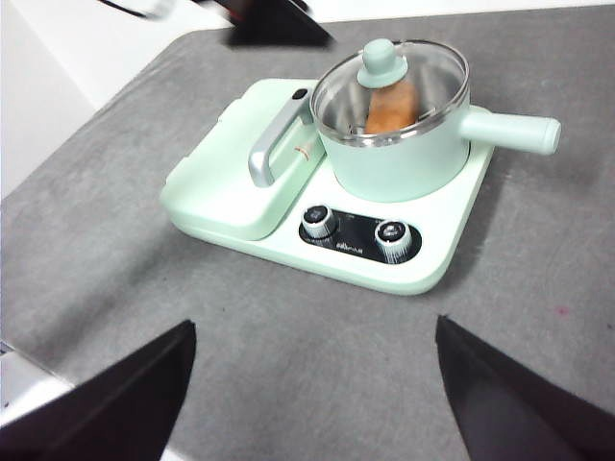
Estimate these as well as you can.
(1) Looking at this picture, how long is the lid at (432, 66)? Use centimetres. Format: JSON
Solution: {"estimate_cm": 15.6}
